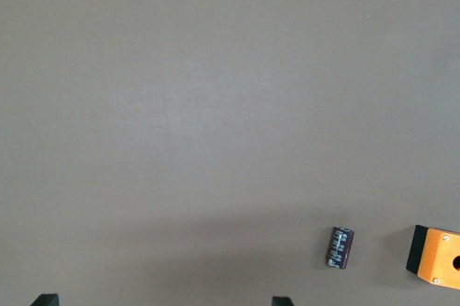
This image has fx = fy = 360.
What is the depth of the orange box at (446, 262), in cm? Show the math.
Real size ≈ 7.9 cm
Edge pixels: (441, 285), (453, 232)
Size in pixels = √((453 − 441)² + (285 − 232)²) = 54 px
Distance from the camera = focal length × real size / size in pixels = 360 × 7.9 / 54 = 52.7 cm
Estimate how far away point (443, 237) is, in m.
0.520
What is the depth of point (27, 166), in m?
0.590
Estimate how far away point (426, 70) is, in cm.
56.3
